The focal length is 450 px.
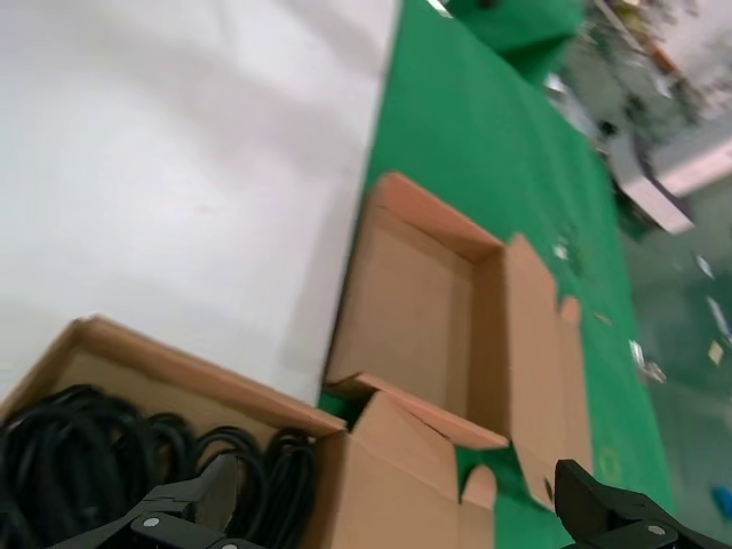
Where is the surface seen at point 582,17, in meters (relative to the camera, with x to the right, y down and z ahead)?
(0.669, -0.812, 1.383)

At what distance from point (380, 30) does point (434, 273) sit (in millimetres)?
406

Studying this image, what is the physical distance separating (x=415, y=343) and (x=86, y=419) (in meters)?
0.310

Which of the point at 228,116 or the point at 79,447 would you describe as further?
the point at 228,116

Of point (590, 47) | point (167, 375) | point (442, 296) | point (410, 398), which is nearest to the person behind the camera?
point (167, 375)

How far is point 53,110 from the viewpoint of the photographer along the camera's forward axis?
336 mm

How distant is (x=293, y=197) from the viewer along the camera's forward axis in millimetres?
446

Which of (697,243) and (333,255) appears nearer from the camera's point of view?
(333,255)

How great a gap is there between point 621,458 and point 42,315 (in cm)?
68.3

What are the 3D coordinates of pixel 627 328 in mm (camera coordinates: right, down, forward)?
(450, 89, 774)

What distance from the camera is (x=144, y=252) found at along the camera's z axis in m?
0.336

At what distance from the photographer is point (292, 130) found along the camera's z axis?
0.481m

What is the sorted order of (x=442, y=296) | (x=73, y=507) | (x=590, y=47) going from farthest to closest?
1. (x=590, y=47)
2. (x=442, y=296)
3. (x=73, y=507)

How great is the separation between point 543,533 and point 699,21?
6.039 meters

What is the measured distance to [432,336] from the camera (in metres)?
0.491

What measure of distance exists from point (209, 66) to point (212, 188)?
0.144 meters

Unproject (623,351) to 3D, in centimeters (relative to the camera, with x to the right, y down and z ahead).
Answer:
(42.1, 12.2, 73.2)

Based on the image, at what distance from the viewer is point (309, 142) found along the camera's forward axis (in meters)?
0.490

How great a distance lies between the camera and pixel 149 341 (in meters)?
0.261

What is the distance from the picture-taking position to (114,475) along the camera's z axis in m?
0.227

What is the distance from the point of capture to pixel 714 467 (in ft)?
7.887

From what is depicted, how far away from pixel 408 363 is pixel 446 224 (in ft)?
0.582

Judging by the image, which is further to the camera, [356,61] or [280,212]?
[356,61]
